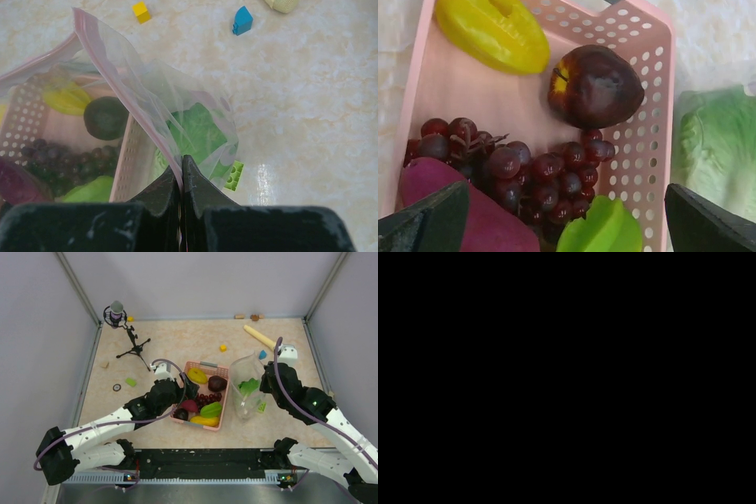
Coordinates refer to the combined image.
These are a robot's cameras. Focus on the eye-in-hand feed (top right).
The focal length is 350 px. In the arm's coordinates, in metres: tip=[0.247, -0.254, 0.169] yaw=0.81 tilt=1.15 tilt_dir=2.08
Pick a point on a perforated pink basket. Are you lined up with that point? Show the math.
Perforated pink basket: pixel (658, 92)
Spot straight below the gripper: (499, 198)
Error right in the picture ≈ 0.150 m
Error up in the picture ≈ 0.099 m
Picture right, in the arm's axes = (cos(yaw), sin(yaw)) = (cos(0.81), sin(0.81)) = (0.689, 0.724)
Picture up, in the arm's axes = (-sin(yaw), cos(yaw)) = (-0.724, 0.689)
Move = error right · picture right + error up · picture up = 0.150 · (0.689, 0.724) + 0.099 · (-0.724, 0.689) = (0.032, 0.177) m
New position = tip + move = (0.247, -0.254) + (0.032, 0.177) = (0.279, -0.077) m
Length of the move = √(0.032² + 0.177²) = 0.180 m
Lined up (within 0.02 m)? 0.180 ≥ 0.02, so no
